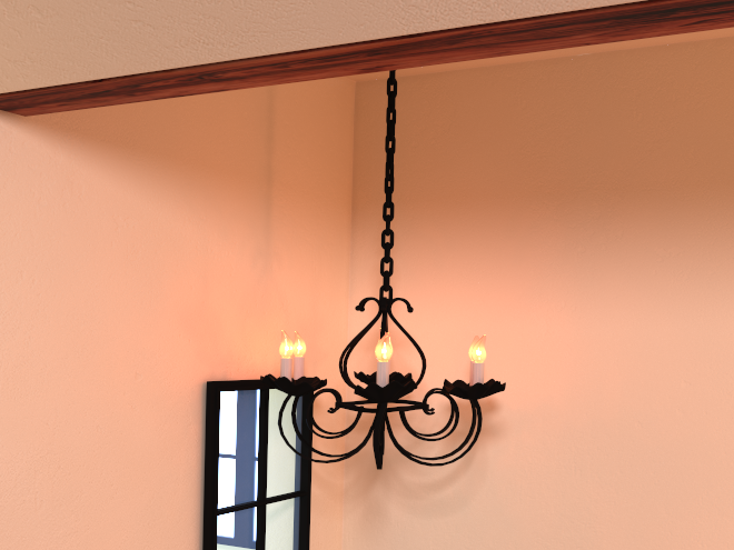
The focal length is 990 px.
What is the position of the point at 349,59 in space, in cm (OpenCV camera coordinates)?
(-2, -31, 144)

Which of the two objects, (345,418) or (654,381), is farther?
(345,418)

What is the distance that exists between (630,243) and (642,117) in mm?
321

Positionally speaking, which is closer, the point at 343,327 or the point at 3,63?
the point at 3,63

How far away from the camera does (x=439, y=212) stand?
278 cm

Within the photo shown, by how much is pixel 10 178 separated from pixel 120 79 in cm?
39

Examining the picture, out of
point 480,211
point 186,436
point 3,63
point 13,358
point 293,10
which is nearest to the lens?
point 293,10

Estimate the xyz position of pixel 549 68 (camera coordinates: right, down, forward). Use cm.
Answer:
(49, -54, 267)

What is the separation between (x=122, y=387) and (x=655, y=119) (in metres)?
1.46

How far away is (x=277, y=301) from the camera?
2.58 metres

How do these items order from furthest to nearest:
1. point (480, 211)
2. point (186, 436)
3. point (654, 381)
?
point (480, 211) → point (654, 381) → point (186, 436)

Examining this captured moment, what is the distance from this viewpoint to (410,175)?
2838 millimetres

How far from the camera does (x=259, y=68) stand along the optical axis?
1.50 meters

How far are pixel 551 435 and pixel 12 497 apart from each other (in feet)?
4.51

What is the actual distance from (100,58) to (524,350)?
1454 mm

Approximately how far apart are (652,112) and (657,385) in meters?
0.69

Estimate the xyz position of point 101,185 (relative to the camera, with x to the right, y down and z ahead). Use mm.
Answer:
(-541, -182, 2043)

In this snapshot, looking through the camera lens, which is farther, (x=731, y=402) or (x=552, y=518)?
(x=552, y=518)

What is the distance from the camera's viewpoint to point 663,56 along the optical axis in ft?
8.29

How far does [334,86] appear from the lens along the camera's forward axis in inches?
113

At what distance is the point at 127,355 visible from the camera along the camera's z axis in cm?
209

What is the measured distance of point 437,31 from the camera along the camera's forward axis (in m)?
1.32

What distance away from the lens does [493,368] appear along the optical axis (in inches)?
105
